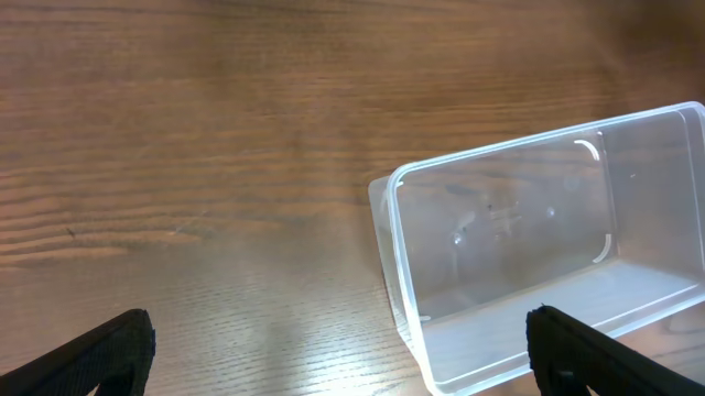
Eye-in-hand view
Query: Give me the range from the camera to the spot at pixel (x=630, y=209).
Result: 41.1 cm
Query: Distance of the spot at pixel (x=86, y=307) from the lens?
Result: 29.7 cm
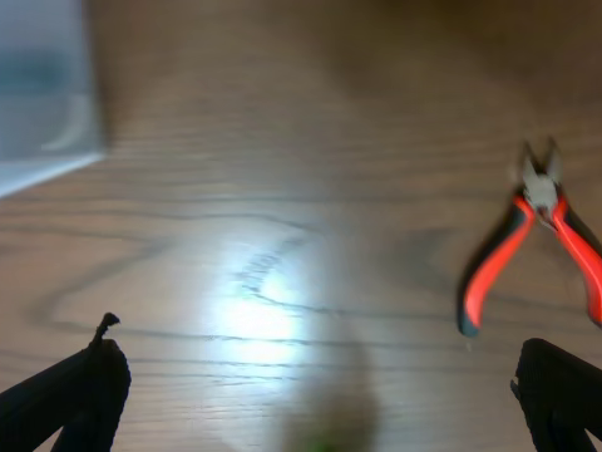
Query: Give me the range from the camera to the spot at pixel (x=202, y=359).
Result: 26.2 cm
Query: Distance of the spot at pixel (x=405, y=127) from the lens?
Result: 20.7 cm
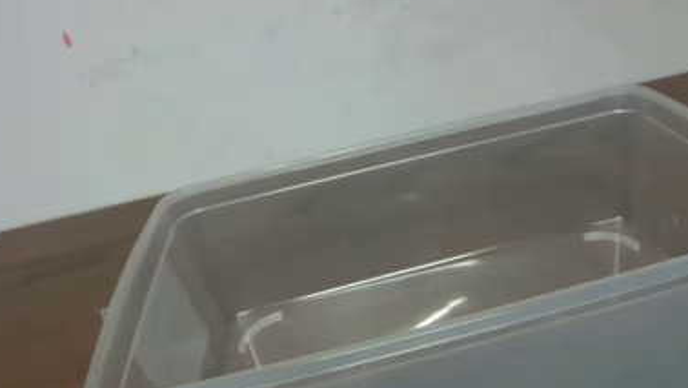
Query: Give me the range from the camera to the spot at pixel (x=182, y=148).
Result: 62.4 cm
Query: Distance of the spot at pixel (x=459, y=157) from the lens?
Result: 38.9 cm
